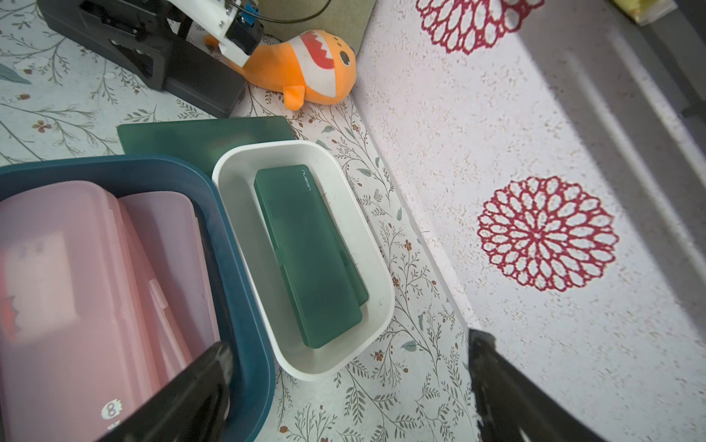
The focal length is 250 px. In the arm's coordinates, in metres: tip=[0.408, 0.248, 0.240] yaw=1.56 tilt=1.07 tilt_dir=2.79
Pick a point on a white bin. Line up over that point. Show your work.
White bin: pixel (236, 164)
Where the gripper would land: (246, 360)
Error right in the image ≈ -0.054 m
Error up in the image ≈ 0.183 m
Image right, in the arm's axes = (cos(yaw), sin(yaw)) = (cos(1.56), sin(1.56)) = (0.011, 1.000)
Image up, in the arm's axes = (-sin(yaw), cos(yaw)) = (-1.000, 0.011)
Move = error right × image right + error up × image up = -0.054 × (0.011, 1.000) + 0.183 × (-1.000, 0.011) = (-0.184, -0.052) m
Goal = tip + move = (0.408, 0.248) + (-0.184, -0.052) = (0.224, 0.196) m
Distance to move = √((-0.184)² + (-0.052)²) = 0.191 m
Lined up to begin with (within 0.02 m)? 0.191 ≥ 0.02, so no
